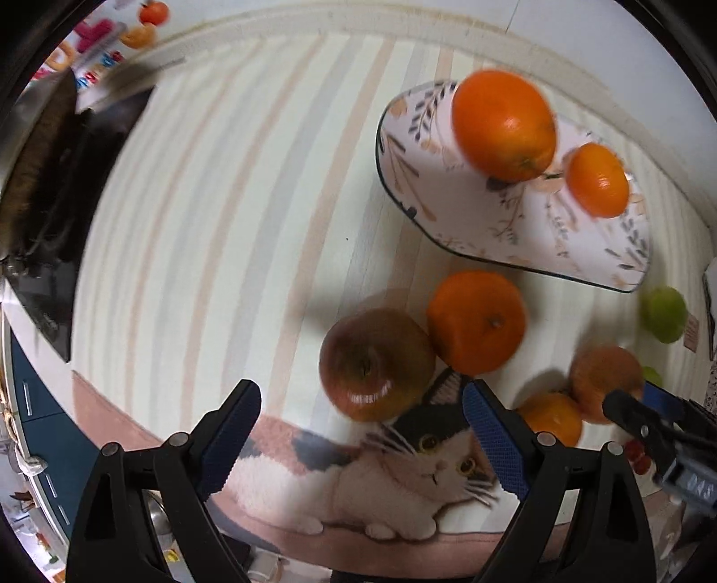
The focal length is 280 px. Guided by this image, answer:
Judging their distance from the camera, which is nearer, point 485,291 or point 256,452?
point 485,291

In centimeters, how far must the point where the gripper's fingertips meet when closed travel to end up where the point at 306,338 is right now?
6.6

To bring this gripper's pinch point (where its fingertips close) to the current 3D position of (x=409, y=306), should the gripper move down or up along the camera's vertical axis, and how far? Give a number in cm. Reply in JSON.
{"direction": "up", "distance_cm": 3.3}

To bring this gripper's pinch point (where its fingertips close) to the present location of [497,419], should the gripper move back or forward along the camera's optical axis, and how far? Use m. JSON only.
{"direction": "back", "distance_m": 0.049}

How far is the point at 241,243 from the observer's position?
0.191 m

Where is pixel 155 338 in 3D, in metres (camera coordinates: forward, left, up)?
(0.192, 0.180, -0.031)

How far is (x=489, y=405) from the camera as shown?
90 mm

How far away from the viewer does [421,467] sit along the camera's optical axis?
17.4 centimetres

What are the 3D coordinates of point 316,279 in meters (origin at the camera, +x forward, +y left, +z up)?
(0.186, 0.030, 0.017)

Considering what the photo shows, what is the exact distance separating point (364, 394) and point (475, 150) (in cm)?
15.3

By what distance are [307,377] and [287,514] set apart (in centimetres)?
12.9

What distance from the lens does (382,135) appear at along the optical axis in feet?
0.524

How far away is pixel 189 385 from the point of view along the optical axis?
0.617ft

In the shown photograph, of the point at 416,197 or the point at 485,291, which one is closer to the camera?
the point at 485,291

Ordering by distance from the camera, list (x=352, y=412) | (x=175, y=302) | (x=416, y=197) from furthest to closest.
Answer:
(x=175, y=302), (x=416, y=197), (x=352, y=412)

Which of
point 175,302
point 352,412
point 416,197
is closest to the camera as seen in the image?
point 352,412

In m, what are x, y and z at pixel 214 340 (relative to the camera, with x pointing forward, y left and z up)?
(0.189, 0.111, -0.028)

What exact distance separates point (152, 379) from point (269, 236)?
170 mm

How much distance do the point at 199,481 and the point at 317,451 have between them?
13.7cm

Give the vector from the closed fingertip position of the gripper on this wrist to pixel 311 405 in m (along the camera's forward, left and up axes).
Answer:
(0.051, 0.033, -0.036)

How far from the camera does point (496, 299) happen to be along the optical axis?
0.436ft

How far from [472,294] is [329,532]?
220 millimetres

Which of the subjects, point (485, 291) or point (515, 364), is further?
point (515, 364)

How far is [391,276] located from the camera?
0.601 feet

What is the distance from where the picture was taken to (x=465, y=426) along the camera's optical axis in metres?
0.174

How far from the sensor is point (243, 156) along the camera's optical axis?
0.644 ft
